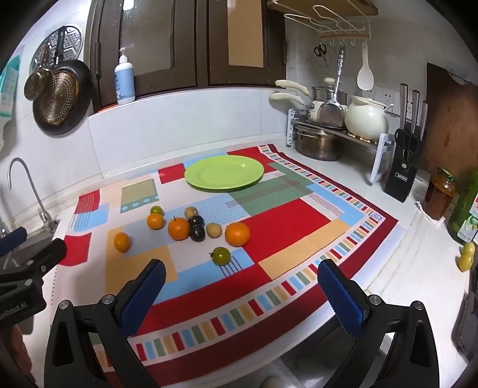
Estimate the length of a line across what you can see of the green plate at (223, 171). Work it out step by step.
Real size ~ 21.3 cm
Opposite edges: (184, 174), (263, 170)
Size in pixels = sqrt((263 - 184)**2 + (174 - 170)**2) = 79 px
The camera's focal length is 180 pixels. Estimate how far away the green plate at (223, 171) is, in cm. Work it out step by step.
Distance from the camera = focal length * real size / size in pixels = 180 * 21.3 / 79 = 48.5 cm
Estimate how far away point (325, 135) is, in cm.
54.1
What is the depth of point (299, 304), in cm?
20.0
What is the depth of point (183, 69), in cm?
45.5
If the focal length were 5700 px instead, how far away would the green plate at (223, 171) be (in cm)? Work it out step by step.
Distance from the camera = focal length * real size / size in pixels = 5700 * 21.3 / 79 = 1536.8 cm
